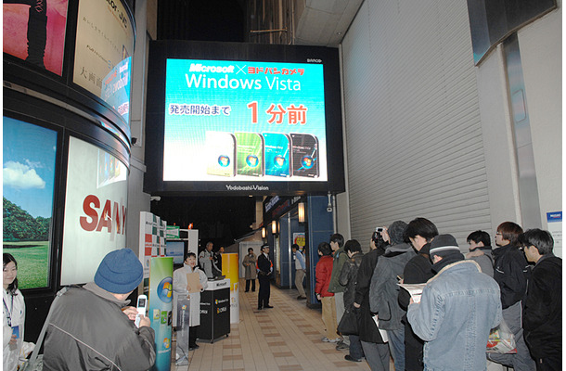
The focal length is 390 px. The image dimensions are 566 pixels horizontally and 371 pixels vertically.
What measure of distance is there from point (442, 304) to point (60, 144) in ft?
12.3

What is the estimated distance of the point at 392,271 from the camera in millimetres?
3197

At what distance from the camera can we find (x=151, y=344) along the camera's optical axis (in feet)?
5.67

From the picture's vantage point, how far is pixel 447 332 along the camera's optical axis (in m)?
2.09

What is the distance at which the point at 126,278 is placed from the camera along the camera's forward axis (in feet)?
5.62

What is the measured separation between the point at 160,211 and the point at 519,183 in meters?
13.5

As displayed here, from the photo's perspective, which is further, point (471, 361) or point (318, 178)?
point (318, 178)

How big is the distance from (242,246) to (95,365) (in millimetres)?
20791

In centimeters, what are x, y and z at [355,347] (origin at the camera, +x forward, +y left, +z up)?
(497, -94, -208)

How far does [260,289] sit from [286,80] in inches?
200

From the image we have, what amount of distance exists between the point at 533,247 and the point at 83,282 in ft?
13.7

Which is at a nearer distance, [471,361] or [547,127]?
[471,361]

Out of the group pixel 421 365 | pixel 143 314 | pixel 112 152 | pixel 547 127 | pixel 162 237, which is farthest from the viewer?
pixel 162 237

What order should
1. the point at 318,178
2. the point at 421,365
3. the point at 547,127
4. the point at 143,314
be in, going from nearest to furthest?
the point at 143,314 → the point at 421,365 → the point at 547,127 → the point at 318,178

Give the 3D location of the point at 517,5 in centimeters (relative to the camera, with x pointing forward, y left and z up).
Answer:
(361, -218, 168)

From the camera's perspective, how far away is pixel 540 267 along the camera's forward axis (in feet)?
8.37

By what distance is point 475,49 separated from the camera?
13.7ft

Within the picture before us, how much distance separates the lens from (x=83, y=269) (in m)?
4.14

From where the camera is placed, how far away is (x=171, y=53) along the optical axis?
805 cm

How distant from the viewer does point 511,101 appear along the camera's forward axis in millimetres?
3734

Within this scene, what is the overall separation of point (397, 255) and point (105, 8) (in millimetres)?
4674

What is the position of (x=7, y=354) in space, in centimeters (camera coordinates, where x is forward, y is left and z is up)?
(254, 180, -111)
